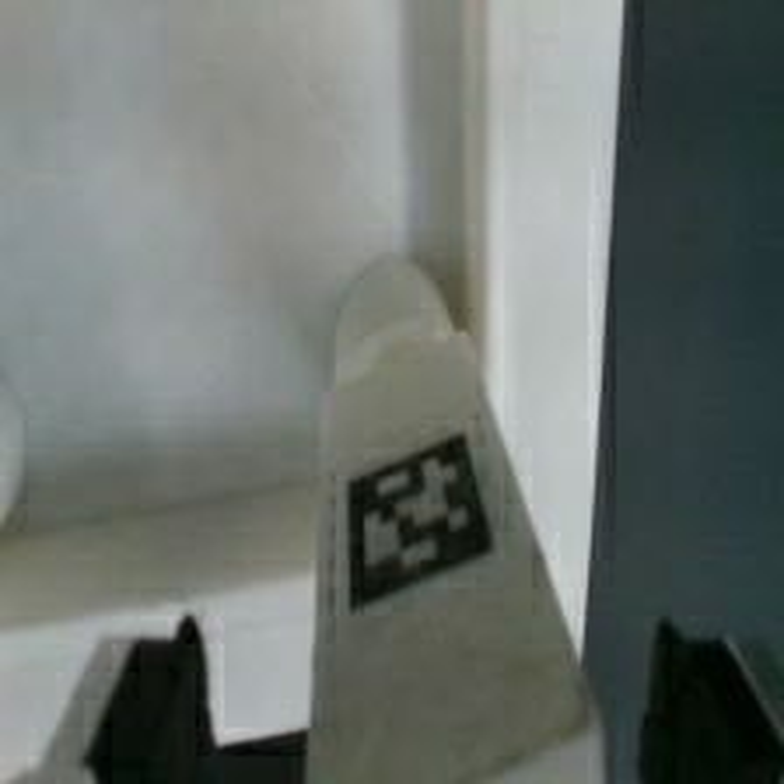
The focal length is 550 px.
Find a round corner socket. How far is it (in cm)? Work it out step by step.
Pixel: (393, 313)
Endpoints: (337, 332), (435, 293)
Apparent span = √((435 − 337)² + (332 − 293)²) = 105 px
Physical span ≈ 2.5 cm
Distance = focal length × physical span ÷ apparent span = 550 × 2.5 ÷ 105 = 13.1 cm
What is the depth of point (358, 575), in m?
0.084
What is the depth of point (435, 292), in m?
0.143
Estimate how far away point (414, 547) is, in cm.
8.5
